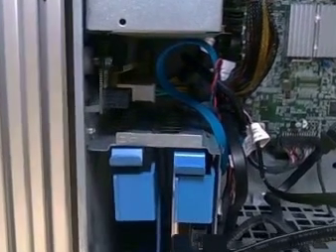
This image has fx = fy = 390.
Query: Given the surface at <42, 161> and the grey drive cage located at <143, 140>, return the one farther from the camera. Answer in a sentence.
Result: Of the surface at <42, 161> and the grey drive cage located at <143, 140>, the more distant from the viewpoint is the surface at <42, 161>.
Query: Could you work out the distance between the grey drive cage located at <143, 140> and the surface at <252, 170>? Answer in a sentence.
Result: The grey drive cage located at <143, 140> and the surface at <252, 170> sit about 18 cm from each other.
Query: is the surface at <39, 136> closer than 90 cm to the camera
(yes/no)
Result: yes
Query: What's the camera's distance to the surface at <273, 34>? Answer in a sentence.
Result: The surface at <273, 34> is at a depth of 25 cm.
